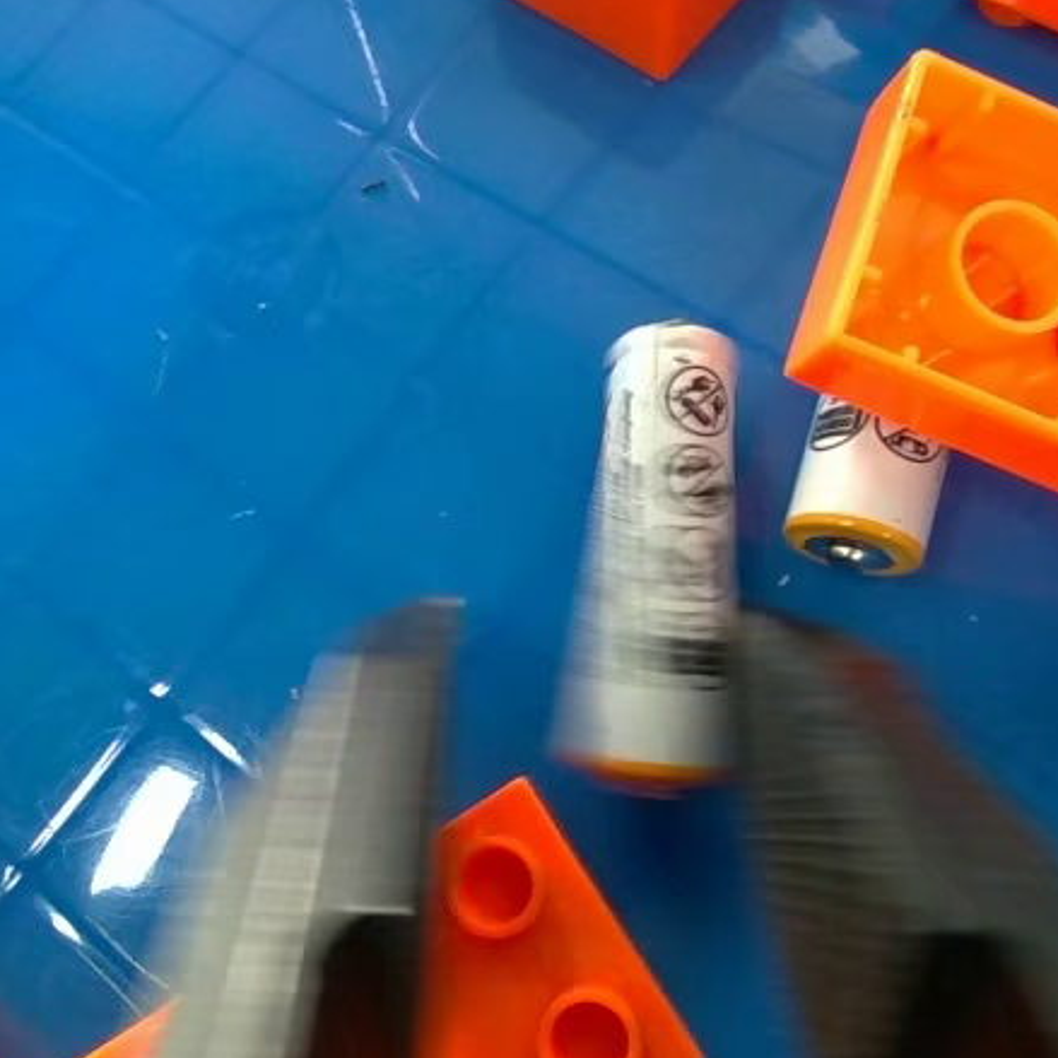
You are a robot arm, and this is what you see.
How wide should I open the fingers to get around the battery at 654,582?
Approximately 16 millimeters
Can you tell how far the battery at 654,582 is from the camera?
Approximately 103 millimeters
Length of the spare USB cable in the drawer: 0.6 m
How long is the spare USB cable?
0.6 m
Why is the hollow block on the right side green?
The hollow block on the right is orange, not green.
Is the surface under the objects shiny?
Yes, it's reflective.
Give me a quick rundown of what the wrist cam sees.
Two gripper jaws reach in from the bottom over a glossy blue surface, with a white battery between and just ahead of them. A second white battery is partly hidden by an upturned orange block on the right. More orange-red plastic blocks sit along the top and bottom edges.
